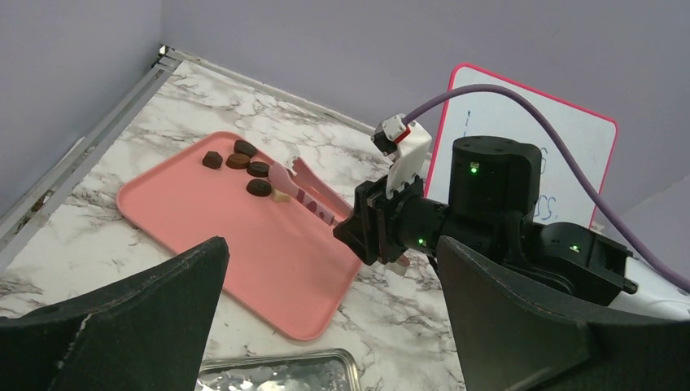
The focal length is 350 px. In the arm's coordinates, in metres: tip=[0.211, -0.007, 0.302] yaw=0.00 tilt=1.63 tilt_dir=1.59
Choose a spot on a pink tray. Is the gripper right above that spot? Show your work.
Pink tray: pixel (185, 201)
Spot straight below the gripper: below the picture
Error right in the picture ≈ -0.100 m
Error up in the picture ≈ 0.234 m
Picture right, in the arm's axes = (cos(yaw), sin(yaw)) = (cos(0.00), sin(0.00)) = (1.000, 0.000)
Picture up, in the arm's axes = (-sin(yaw), cos(yaw)) = (0.000, 1.000)
Move = error right · picture right + error up · picture up = -0.100 · (1.000, 0.000) + 0.234 · (0.000, 1.000) = (-0.100, 0.234) m
Goal = tip + move = (0.211, -0.007) + (-0.100, 0.234) = (0.111, 0.227) m
Length of the move = √((-0.100)² + 0.234²) = 0.254 m
Lined up (within 0.02 m)? 0.254 ≥ 0.02, so no
